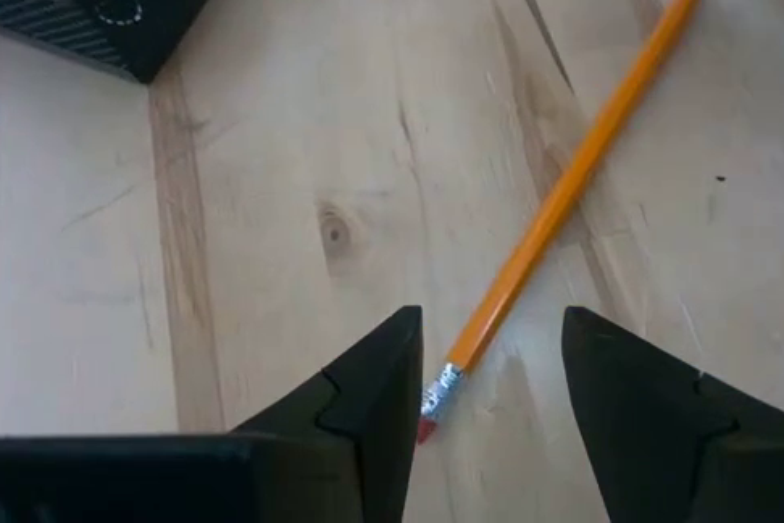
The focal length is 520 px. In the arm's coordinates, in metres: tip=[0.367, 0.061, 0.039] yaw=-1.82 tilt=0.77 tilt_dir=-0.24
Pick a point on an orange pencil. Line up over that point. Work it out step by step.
Orange pencil: at (499, 299)
Spot straight below the gripper: (488, 357)
Error right in the image ~ 0.003 m
Error up in the image ~ 0.015 m
Image right, in the arm's axes = (cos(yaw), sin(yaw)) = (cos(-1.82), sin(-1.82)) = (-0.247, -0.969)
Image up, in the arm's axes = (-sin(yaw), cos(yaw)) = (0.969, -0.247)
Move = error right * image right + error up * image up = 0.003 * (-0.247, -0.969) + 0.015 * (0.969, -0.247) = (0.014, -0.007) m
Target = tip + move = (0.367, 0.061) + (0.014, -0.007) = (0.381, 0.054) m
Distance to move = sqrt(0.014**2 + (-0.007)**2) = 0.016 m
Lined up already (within 0.02 m)? 0.016 < 0.02, so yes
